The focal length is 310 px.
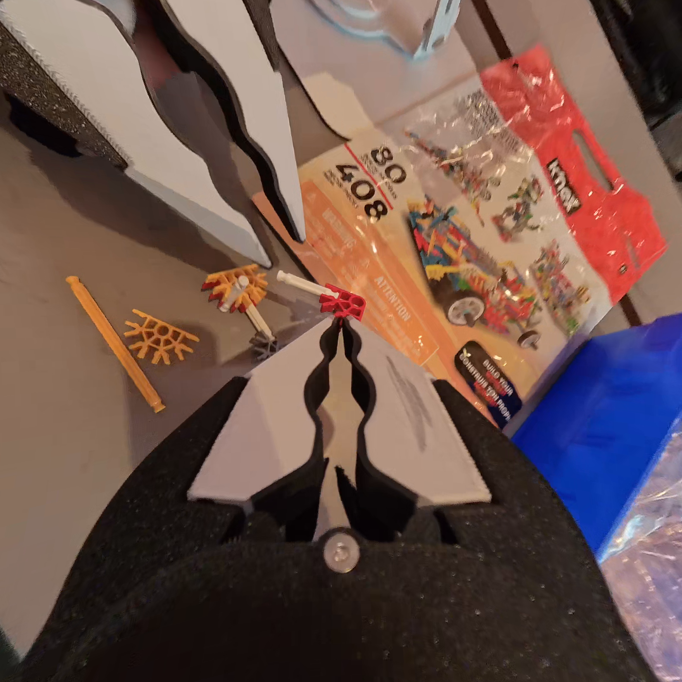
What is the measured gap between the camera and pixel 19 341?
6.50 inches

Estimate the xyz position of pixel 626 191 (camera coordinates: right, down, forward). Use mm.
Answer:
(299, -155, 331)

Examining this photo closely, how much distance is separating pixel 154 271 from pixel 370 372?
160mm

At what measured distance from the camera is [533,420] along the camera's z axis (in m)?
0.245

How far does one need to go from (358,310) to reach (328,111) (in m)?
0.174

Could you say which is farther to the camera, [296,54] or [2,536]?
[296,54]

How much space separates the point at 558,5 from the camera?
0.350 m

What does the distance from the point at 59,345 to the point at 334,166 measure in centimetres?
20.2

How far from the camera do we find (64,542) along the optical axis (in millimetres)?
157

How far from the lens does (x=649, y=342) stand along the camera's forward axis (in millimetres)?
226

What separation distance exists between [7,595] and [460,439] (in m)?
0.226

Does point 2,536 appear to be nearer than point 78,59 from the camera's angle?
No

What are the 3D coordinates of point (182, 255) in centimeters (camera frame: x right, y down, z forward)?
(-9.8, -5.2, 19.6)

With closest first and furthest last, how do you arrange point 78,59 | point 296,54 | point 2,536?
point 78,59
point 2,536
point 296,54

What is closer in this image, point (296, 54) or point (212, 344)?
point (212, 344)

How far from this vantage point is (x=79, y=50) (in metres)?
0.096

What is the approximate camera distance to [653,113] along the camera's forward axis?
3.045ft

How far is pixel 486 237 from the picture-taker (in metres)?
0.264

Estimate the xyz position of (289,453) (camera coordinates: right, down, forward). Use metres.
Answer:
(-0.012, 0.026, 0.072)

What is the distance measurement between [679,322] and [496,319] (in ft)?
0.396

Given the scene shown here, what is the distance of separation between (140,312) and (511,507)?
0.645 feet

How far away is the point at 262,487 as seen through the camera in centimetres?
6.4

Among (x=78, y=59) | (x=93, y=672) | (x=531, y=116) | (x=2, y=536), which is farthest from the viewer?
(x=531, y=116)
